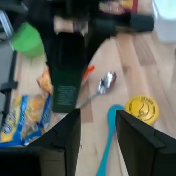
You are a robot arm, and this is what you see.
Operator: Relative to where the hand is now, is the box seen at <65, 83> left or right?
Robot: left
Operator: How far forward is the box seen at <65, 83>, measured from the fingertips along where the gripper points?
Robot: about 5.3 centimetres
